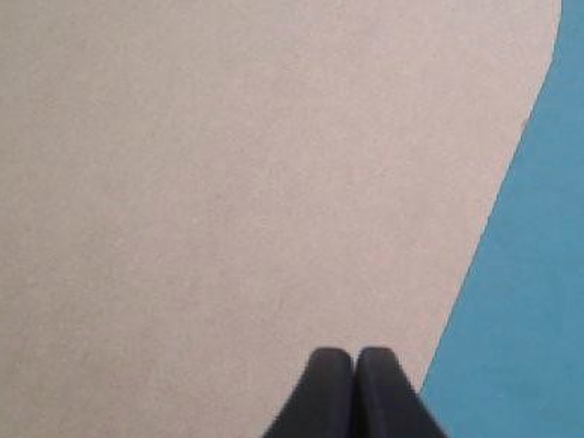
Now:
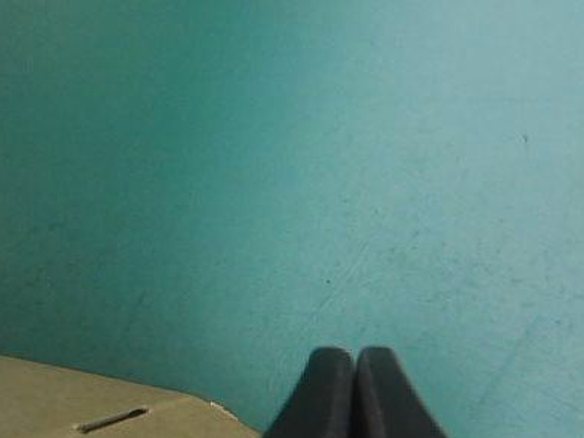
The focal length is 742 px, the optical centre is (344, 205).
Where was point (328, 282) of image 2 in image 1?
out of view
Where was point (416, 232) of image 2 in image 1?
out of view
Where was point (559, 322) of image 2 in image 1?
out of view
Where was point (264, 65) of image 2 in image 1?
out of view
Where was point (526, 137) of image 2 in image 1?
out of view
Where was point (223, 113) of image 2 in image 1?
out of view
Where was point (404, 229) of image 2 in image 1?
out of view
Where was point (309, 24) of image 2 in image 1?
out of view
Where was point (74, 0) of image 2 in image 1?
out of view
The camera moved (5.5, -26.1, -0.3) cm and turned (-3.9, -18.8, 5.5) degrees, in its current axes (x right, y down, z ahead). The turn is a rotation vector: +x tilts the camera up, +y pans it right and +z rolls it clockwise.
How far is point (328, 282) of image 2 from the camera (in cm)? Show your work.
In image 1: out of view, so can't triangulate
Depth ≈ 35.0 cm
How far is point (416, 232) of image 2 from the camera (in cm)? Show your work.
In image 1: out of view, so can't triangulate
Depth ≈ 35.2 cm
